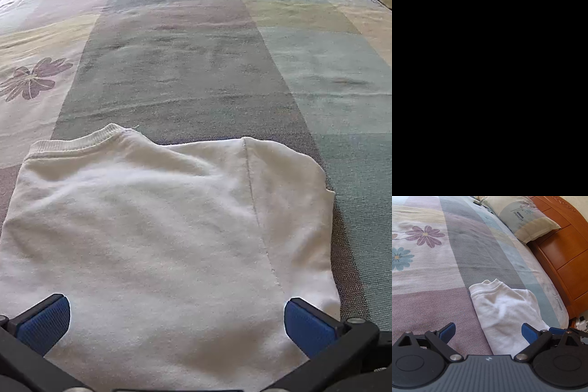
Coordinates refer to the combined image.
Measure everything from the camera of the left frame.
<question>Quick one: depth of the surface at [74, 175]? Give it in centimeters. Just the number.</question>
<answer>23.2</answer>
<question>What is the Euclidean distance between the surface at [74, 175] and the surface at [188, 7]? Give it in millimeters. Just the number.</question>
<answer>396</answer>
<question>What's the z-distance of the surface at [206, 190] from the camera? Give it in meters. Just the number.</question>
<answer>0.212</answer>
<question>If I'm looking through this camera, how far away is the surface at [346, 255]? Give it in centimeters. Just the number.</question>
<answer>21.3</answer>
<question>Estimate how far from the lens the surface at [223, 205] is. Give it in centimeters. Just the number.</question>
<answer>20.4</answer>
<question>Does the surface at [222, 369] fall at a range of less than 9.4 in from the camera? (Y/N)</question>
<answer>Y</answer>
